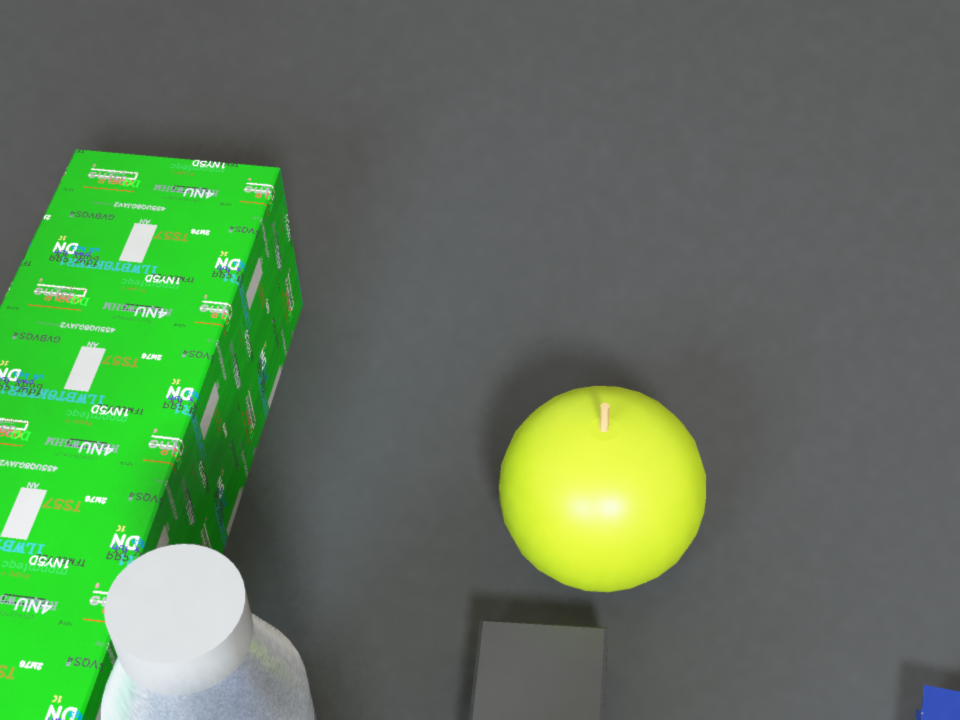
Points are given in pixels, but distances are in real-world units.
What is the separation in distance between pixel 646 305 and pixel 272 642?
249mm

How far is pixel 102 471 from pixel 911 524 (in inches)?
9.74

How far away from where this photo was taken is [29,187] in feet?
2.114

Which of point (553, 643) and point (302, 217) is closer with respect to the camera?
point (553, 643)

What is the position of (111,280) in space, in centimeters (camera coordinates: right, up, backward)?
(-11.3, 2.4, -51.7)

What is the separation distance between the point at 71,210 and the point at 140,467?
4.32 inches

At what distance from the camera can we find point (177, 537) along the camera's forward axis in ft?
1.577

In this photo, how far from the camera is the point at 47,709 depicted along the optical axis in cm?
42.0

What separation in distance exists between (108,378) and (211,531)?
0.191ft

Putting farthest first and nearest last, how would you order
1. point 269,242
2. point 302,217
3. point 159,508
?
point 302,217 → point 269,242 → point 159,508

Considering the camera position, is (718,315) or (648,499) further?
(718,315)

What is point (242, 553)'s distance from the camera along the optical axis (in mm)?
530

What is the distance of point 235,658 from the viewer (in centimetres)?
36.2

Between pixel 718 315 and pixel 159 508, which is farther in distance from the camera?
pixel 718 315

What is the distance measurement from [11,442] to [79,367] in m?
0.031

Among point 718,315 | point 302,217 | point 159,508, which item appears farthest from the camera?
point 302,217

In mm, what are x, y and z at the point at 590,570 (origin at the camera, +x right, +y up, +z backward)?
(32, -60, -485)

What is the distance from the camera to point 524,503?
48.7 centimetres

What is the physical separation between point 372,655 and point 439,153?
222mm

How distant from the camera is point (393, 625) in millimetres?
510

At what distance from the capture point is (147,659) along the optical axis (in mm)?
351

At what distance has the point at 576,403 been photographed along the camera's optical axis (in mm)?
494

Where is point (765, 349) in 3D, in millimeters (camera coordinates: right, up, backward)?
(97, 4, -578)
